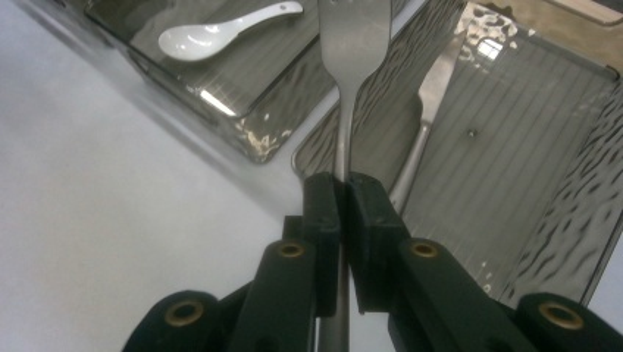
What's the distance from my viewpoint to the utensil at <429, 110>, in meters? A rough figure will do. 0.26 m, roughly.
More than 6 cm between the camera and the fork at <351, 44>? yep
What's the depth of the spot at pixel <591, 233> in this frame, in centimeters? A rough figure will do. Looks like 17 cm.
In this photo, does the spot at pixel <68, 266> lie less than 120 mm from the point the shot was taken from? nope
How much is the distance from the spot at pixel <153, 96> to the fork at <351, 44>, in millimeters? Approximately 254 mm.
